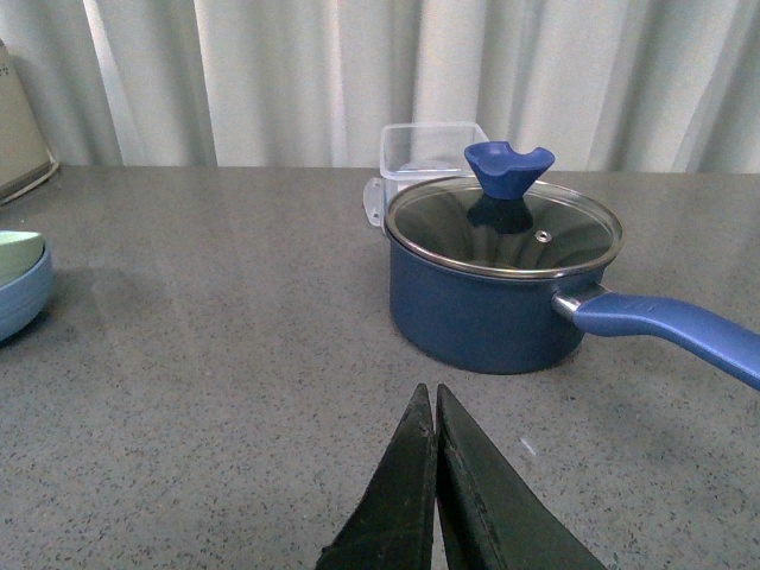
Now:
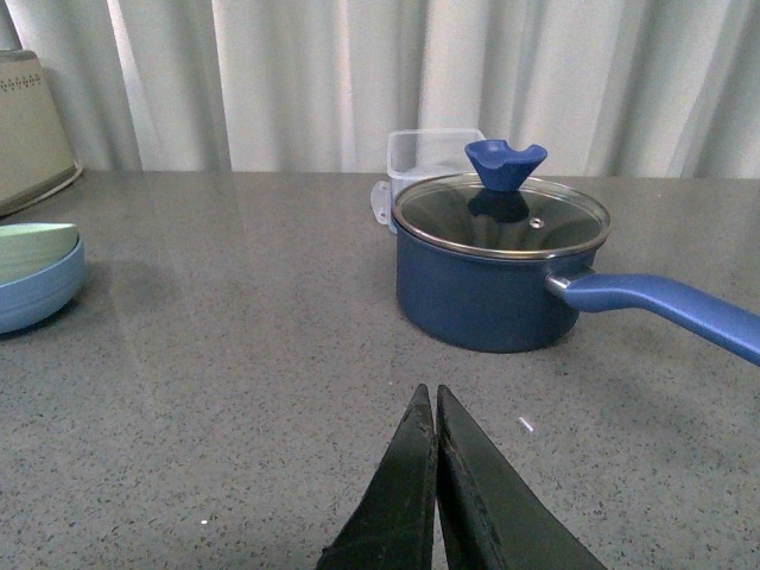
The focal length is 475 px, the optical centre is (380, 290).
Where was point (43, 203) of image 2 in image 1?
[15, 202]
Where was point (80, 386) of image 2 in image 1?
[43, 416]
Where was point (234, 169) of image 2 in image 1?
[220, 163]
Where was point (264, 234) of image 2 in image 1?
[249, 237]
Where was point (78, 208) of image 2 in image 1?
[53, 208]
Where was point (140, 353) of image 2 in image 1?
[112, 376]
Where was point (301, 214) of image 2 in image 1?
[289, 214]
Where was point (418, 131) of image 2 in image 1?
[413, 124]
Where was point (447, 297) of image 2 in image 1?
[444, 316]
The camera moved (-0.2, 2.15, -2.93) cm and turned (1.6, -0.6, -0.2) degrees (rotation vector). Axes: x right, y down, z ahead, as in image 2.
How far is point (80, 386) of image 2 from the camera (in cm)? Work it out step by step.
Match in image 1: (43, 416)
Lens distortion: small
Corrected for the turn = (43, 416) rotated by (-1.6, 0.6, 0.2) degrees = (47, 428)
Parallax in y = 428 - 386 = 42 px
Pixels from centre = 428 - 290 = 138 px
Depth = (focal length * move down - pixels from centre * move ahead) / parallax = (475 * 2.15 - 138 * (-2.93)) / 42 = (1021.25 - (-404.34)) / 42 = 1425.59 / 42 = 33.9 cm
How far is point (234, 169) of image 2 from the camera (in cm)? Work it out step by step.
Match in image 1: (220, 163)
Lens distortion: small
Corrected for the turn = (220, 163) rotated by (-1.6, 0.6, 0.2) degrees = (227, 177)
Parallax in y = 177 - 169 = 8 px, too small to triangulate
Estimated depth ~ 78.6 cm
